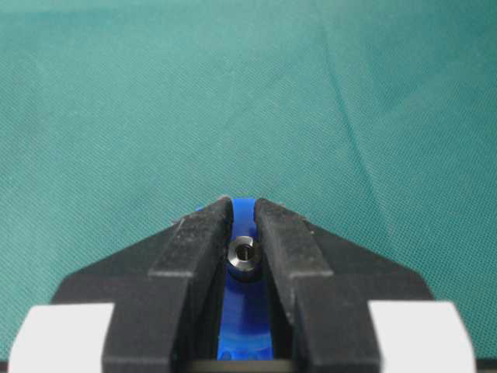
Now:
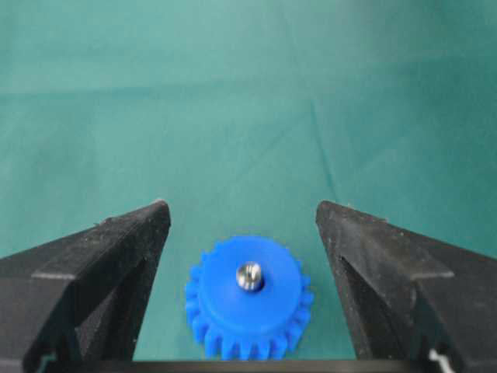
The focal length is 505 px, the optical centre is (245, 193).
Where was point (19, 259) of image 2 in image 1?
on the gripper
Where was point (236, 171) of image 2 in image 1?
[226, 114]
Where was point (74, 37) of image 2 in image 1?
out of view
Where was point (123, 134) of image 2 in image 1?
[79, 66]
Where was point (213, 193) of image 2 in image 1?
[195, 142]
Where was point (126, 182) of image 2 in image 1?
[81, 127]
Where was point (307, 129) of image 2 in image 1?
[318, 61]
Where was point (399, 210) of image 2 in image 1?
[436, 167]
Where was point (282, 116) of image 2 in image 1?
[285, 44]
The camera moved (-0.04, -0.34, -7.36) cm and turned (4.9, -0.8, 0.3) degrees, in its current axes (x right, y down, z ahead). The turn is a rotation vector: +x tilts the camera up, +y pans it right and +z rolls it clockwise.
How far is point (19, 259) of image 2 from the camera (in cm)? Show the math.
Match in image 1: it moves with the camera, so can't triangulate
Depth by eye ≈ 9.1 cm
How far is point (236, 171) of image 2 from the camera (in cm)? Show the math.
Match in image 1: (226, 114)
Lens distortion: small
With the camera's turn undone = (226, 114) rotated by (-4.9, 0.8, -0.3) degrees = (233, 158)
Disparity in y = 158 - 171 = -13 px
Pixels from centre = 158 - 193 = -35 px
Depth = (focal length * move down - pixels from centre * move ahead) / disparity = (505 * (-0.34) - (-35) * (-7.36)) / (-13) = (-171.7 - 257.6) / (-13) = -429.3 / (-13) = 33.0 cm
